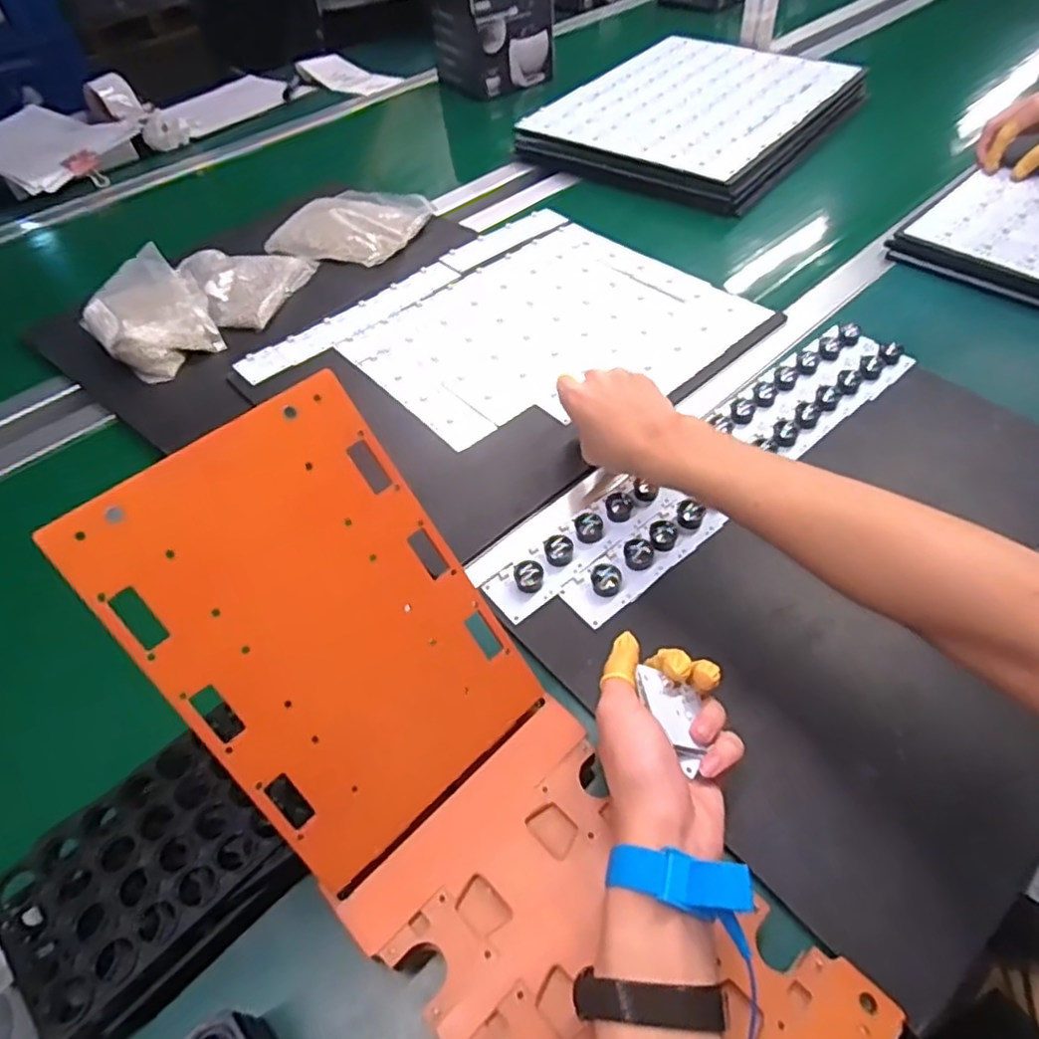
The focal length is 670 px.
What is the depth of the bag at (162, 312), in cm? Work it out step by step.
Edges: (125, 261), (216, 352)
True size ≈ 14.4 cm
Apparent size = √((216 − 125)² + (352 − 261)²) = 129 px
Depth = focal length × true size ÷ apparent size = 670 × 14.4 ÷ 129 = 74.8 cm
